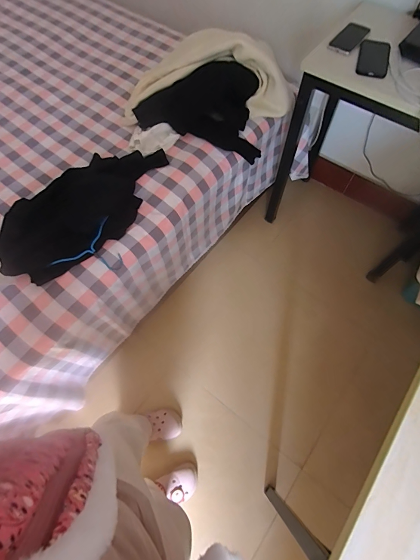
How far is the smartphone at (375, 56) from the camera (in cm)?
81.8
